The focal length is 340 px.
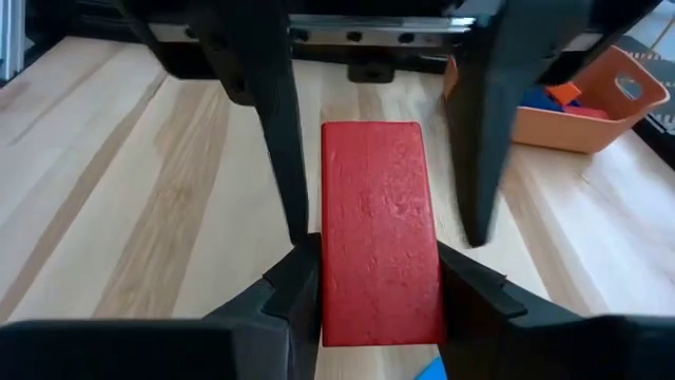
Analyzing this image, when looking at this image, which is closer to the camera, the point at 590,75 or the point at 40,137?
the point at 40,137

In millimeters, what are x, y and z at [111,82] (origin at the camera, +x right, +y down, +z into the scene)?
(-252, -120, 372)

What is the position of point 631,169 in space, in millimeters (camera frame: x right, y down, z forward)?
(321, -26, 376)

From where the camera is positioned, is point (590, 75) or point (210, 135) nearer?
point (210, 135)

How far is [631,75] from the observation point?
1.238ft

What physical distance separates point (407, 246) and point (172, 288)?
19.2cm

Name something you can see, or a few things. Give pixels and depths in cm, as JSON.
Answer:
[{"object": "long red plastic block", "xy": [378, 227], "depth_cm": 8.8}]

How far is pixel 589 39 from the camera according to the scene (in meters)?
0.131

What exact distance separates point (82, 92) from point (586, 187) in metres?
0.530

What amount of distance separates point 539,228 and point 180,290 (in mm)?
290

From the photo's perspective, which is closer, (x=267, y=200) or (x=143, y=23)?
(x=143, y=23)

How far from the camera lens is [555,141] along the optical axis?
0.370 metres

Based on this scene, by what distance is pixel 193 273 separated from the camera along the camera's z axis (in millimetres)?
231

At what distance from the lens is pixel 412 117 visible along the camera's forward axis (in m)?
0.395

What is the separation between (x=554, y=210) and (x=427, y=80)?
0.235 m

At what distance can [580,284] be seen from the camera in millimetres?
263

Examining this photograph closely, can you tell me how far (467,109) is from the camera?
4.85 inches

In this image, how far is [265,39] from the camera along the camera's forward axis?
10.3 centimetres
